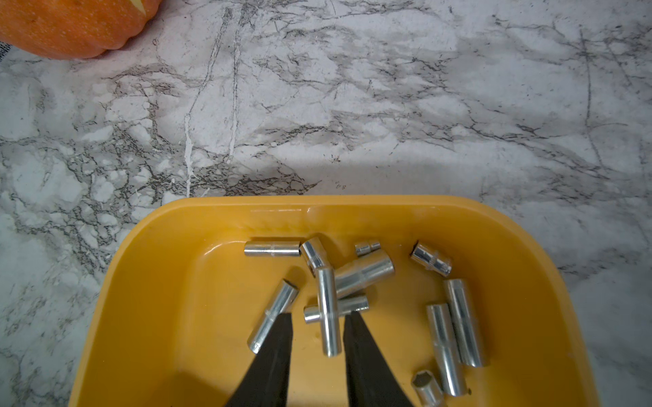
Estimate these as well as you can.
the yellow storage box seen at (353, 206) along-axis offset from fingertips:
2.0 inches
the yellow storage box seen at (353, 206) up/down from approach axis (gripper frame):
1.0 inches up
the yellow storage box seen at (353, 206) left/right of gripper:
right
